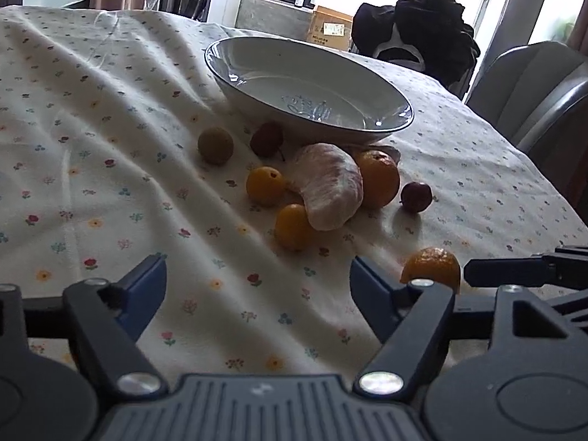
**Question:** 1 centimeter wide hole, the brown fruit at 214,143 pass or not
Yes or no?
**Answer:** no

